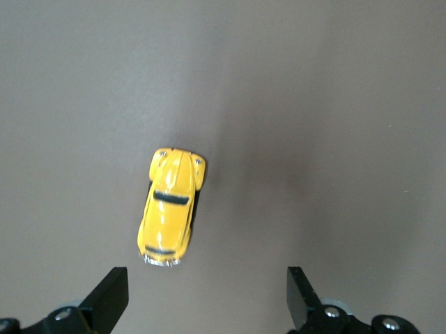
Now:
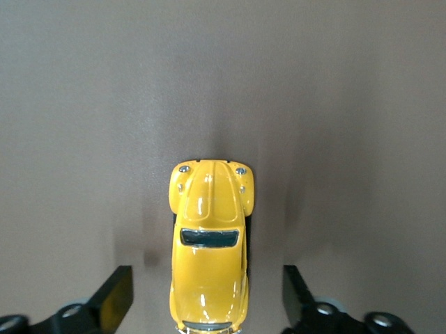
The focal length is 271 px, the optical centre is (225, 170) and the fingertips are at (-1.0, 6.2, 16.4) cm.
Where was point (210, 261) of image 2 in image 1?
[169, 212]
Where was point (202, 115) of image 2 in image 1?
[180, 120]
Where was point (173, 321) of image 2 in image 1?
[137, 247]
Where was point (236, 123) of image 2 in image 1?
[201, 129]
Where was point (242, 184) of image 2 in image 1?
[197, 169]
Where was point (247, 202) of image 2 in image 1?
[198, 181]
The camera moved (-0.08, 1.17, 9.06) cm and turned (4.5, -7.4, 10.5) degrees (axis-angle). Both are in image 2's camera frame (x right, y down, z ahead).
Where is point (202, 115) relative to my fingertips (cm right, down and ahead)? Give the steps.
In image 1: (180, 120)
Lens distortion: small
Without the rotation = (180, 120) rotated by (-4.5, 7.4, -10.5) degrees = (209, 148)
Parallax in y = 148 - 115 = 33 px
Pixels from centre = 148 - 170 = -22 px
Depth = (focal length * move down - pixels from centre * move ahead) / parallax = (271 * 1.17 - (-22) * 9.06) / 33 = (317.07 - (-199.32)) / 33 = 516.39 / 33 = 15.6 cm
Right of the camera = (x - centre x) * depth / focal length = (202 - 225) * 15.6 / 271 = -1.3 cm
Down from the camera = (y - centre y) * depth / focal length = (115 - 170) * 15.6 / 271 = -3.2 cm
From the fingertips = (right, down, depth) - fingertips = (-1.3, -3.2, 15.6) - (-1.0, 6.2, 16.4) = (-0.3, -9.4, -0.8) cm
If I closed now, would that point be between the fingertips? no
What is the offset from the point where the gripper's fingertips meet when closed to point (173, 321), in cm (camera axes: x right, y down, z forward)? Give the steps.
In image 1: (137, 247)
Lens distortion: small
Without the rotation = (137, 247) rotated by (-4.5, 7.4, -10.5) degrees = (189, 280)
Parallax in y = 280 - 321 = -41 px
Pixels from centre = 280 - 170 = 110 px
Depth = (focal length * move down - pixels from centre * move ahead) / parallax = (271 * 1.17 - 110 * 9.06) / (-41) = (317.07 - 996.6) / (-41) = -679.53 / (-41) = 16.6 cm
Right of the camera ≈ -3.2 cm
Down from the camera ≈ 9.4 cm
From the fingertips = (right, down, depth) - fingertips = (-3.2, 9.4, 16.6) - (-1.0, 6.2, 16.4) = (-2.2, 3.2, 0.2) cm
If I closed now, would that point be between the fingertips? no
